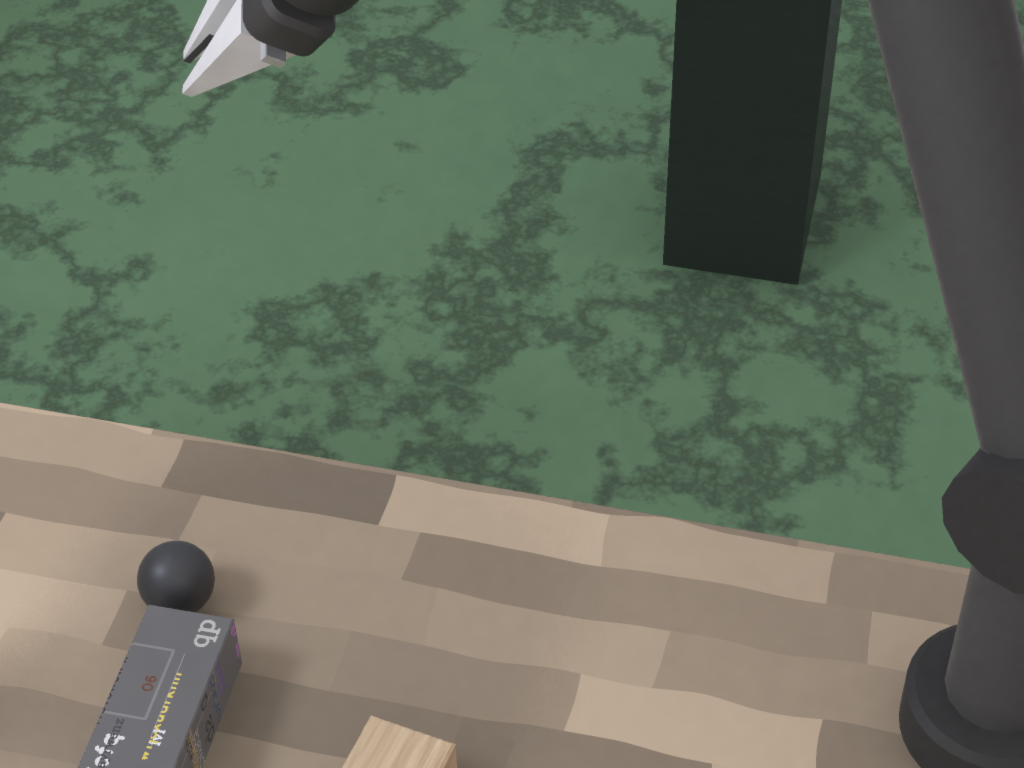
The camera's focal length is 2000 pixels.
- what depth is the ball at (176, 576) at
Report lengths in cm.
- 102 centimeters.
- Depth-wise, the spot at pixel (956, 555) or the spot at pixel (922, 707): which comes first?
- The spot at pixel (922, 707).
- which one is more distant the spot at pixel (778, 704) or the spot at pixel (649, 296)
- The spot at pixel (649, 296).
